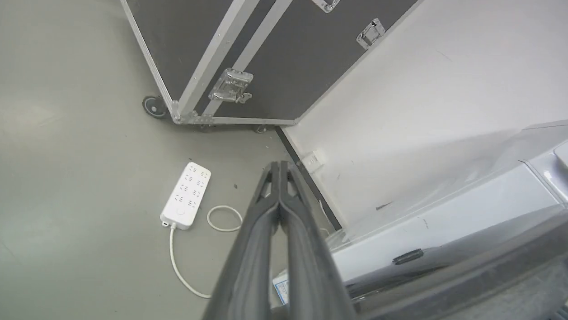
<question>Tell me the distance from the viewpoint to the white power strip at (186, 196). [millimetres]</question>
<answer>Its depth is about 766 mm.</answer>
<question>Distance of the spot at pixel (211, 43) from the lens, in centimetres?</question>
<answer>Approximately 68.7 cm.</answer>
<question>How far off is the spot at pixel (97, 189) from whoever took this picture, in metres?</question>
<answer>It's about 0.630 m away.</answer>
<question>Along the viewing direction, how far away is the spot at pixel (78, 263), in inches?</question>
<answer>Depth: 20.0 in.</answer>
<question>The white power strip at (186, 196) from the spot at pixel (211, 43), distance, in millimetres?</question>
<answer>They're about 516 mm apart.</answer>
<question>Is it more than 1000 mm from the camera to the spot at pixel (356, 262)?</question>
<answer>Nope.</answer>
